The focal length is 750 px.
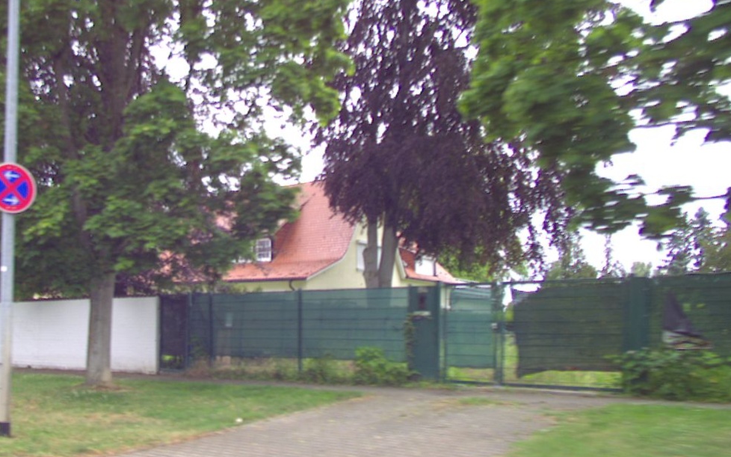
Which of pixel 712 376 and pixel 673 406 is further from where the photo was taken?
pixel 712 376

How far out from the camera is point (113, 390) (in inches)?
490

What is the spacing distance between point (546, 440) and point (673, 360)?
187 inches

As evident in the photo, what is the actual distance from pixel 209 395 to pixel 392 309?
3.91m

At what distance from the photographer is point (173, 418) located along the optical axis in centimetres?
1011

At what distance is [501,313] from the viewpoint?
1371 centimetres

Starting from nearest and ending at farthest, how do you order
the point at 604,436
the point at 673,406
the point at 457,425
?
the point at 604,436 < the point at 457,425 < the point at 673,406

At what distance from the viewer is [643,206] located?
7621 mm

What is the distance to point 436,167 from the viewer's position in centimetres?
2829

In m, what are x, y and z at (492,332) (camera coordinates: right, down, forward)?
(2.19, 1.81, 13.81)

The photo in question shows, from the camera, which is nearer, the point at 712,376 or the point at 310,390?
the point at 712,376

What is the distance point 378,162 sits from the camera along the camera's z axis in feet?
95.0

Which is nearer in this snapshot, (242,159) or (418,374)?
(242,159)

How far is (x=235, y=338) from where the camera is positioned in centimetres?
1653

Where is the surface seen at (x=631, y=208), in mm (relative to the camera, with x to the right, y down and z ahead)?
(2421, -155, 7672)

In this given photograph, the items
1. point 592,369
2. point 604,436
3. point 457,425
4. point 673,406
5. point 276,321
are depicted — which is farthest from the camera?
point 276,321

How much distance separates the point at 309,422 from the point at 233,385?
18.0 ft

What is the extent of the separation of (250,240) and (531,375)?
694 centimetres

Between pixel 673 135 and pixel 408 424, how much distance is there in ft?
13.7

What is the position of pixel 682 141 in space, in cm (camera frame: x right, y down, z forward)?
(276, -72, 751)

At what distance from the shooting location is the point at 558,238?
31887 millimetres

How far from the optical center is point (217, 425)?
9605mm

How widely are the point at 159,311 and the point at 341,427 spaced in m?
9.79
